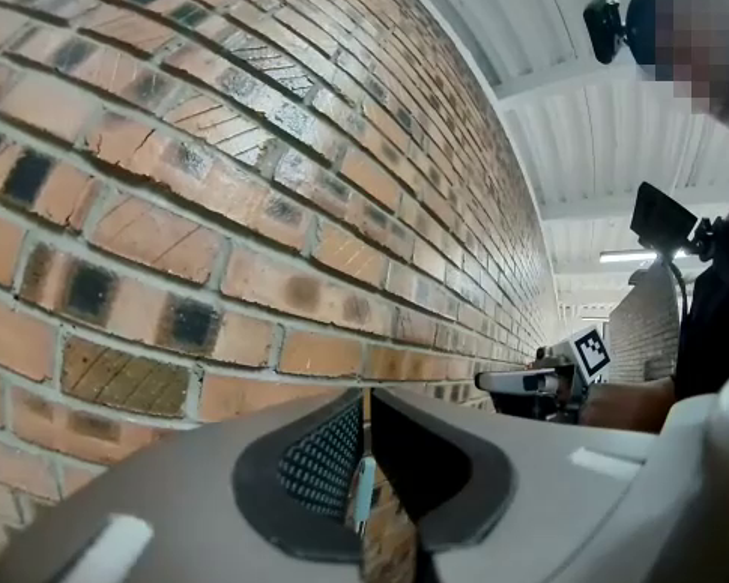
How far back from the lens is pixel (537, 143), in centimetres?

143.9 cm

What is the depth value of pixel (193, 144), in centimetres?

15.7 cm

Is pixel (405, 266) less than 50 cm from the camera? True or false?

True

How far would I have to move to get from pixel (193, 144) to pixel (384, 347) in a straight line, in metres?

0.335 m

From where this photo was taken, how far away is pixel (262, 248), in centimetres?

21.1 cm

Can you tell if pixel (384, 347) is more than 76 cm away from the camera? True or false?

False

